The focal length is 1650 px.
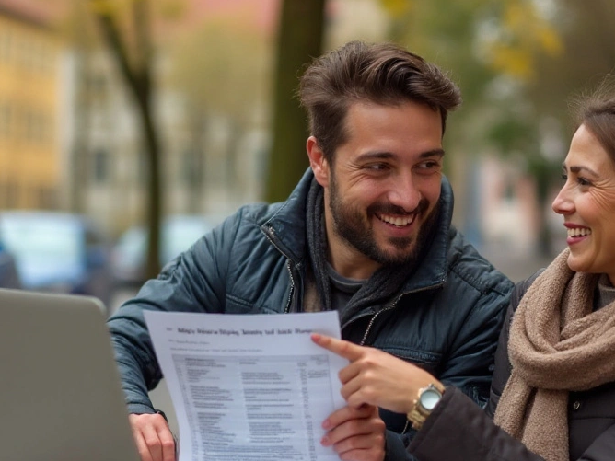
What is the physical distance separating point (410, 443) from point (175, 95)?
66121 mm

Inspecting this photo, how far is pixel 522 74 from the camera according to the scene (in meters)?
18.1

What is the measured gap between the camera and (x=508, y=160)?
5104 cm

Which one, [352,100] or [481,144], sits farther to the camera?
[481,144]

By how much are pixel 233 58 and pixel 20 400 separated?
6291 cm

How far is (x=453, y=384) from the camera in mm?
3788

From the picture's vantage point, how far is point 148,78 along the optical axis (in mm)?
25046

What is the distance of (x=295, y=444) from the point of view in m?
3.10

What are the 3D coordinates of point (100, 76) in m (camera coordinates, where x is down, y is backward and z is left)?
(-4.98, -53.24, 6.69)

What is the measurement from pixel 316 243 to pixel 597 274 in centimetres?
73

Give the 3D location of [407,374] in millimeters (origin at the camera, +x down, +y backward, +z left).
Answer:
(269, -3082, -185)

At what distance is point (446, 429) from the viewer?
10.1 ft

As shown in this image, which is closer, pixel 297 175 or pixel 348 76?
pixel 348 76

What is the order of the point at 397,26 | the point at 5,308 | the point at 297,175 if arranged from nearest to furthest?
the point at 5,308
the point at 297,175
the point at 397,26

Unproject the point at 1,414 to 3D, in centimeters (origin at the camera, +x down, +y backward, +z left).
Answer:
(34, -305, 57)

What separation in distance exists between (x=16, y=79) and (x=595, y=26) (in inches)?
1271

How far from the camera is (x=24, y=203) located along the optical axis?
67.7 m

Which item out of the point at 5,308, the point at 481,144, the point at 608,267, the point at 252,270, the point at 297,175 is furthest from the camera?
the point at 481,144

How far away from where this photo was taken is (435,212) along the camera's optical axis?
386cm

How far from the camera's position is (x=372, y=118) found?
3.76 m

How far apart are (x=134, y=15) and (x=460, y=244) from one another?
81.4 ft

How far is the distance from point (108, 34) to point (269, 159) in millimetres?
10419
